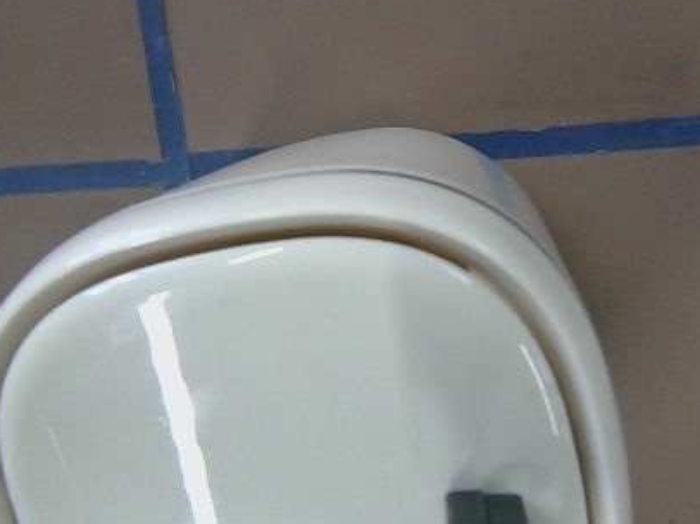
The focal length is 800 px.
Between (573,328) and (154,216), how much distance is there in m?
0.08

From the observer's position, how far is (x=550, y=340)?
138 millimetres

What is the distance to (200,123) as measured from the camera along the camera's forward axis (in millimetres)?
277

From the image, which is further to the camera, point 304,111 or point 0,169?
point 0,169

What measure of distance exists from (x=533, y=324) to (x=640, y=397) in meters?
0.17

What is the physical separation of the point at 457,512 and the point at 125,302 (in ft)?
0.23

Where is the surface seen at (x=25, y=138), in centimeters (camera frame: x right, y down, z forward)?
(-11.2, -4.3, 28.8)

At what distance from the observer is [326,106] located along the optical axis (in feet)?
0.89

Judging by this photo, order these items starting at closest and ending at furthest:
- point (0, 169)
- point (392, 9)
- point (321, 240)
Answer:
point (321, 240) → point (392, 9) → point (0, 169)

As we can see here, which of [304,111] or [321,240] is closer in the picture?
[321,240]

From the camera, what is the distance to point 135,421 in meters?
0.15

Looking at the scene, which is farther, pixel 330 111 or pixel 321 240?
pixel 330 111

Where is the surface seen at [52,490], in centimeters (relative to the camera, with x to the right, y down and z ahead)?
(-5.7, 4.4, 16.0)

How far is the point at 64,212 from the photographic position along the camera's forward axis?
29.4 centimetres

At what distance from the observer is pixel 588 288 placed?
10.77 inches

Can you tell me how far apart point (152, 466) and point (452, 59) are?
164 millimetres

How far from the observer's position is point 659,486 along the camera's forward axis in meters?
0.29

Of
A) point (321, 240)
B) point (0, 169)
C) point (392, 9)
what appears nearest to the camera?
point (321, 240)

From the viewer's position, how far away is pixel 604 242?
26.8 cm

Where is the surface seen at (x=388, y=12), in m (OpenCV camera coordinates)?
(0.013, -0.081, 0.258)

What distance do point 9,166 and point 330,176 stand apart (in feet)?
0.63

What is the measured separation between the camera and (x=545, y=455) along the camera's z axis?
0.14 metres

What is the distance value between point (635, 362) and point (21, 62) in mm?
237
